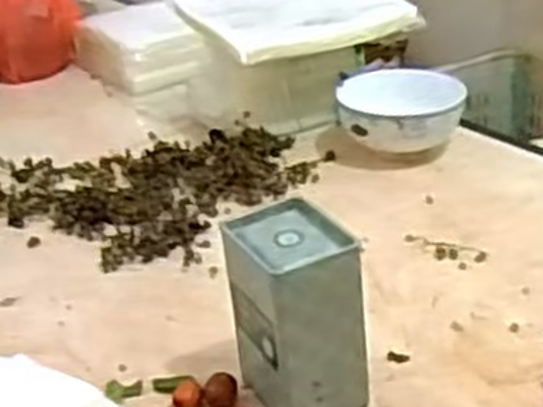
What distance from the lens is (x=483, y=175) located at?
950 mm

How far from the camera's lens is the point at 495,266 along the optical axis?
81.1 cm

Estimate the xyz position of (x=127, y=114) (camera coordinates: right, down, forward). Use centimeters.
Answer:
(-15.7, -9.7, 112.0)

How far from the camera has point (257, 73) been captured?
1.007 meters

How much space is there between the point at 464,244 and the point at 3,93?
0.632 meters

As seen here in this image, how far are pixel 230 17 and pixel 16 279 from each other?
0.373m

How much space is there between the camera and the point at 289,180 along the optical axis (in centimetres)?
95.1

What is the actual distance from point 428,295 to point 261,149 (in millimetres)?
281

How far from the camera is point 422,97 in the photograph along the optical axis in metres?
0.957

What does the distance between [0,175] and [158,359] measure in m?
0.364

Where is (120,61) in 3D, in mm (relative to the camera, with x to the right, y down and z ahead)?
(-175, -165, 1186)

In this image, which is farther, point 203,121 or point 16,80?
point 16,80

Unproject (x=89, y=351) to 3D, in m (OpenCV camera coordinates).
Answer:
(-0.130, 0.106, 0.727)

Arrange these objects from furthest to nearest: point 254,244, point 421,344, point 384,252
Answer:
1. point 384,252
2. point 421,344
3. point 254,244

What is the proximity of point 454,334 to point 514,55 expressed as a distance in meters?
1.079

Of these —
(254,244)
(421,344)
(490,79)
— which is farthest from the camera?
(490,79)

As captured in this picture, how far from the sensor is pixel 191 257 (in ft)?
2.737

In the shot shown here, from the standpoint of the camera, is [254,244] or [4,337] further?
[4,337]

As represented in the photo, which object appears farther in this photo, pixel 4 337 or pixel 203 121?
pixel 203 121

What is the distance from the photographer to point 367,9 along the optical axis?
0.995 metres

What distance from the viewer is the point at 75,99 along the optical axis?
1.183m

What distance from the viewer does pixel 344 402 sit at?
2.118ft

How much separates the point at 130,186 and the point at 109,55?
30.2cm
